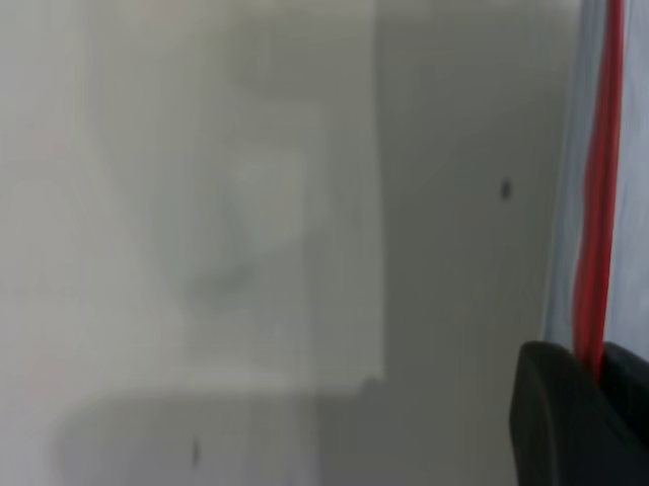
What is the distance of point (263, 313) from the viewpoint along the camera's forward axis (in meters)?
0.198

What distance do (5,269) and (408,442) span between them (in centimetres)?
13.5

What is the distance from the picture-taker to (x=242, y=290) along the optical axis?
0.199 metres

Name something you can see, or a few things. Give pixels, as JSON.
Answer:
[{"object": "red zipper", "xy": [598, 203]}]

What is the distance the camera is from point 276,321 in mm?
198

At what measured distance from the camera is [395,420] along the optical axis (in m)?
0.198

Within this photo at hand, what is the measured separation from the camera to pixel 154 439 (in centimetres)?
18.4

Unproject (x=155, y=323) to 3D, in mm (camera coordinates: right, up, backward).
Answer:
(-54, -23, -192)

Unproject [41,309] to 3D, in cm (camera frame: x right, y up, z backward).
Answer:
(-8.7, -1.8, -18.8)

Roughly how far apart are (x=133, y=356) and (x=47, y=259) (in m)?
0.040

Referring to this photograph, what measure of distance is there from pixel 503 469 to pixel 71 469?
13.1cm

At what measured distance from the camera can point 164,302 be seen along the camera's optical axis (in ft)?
0.636

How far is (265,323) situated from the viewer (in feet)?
0.648

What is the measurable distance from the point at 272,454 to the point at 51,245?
0.093 m

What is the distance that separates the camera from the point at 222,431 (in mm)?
188
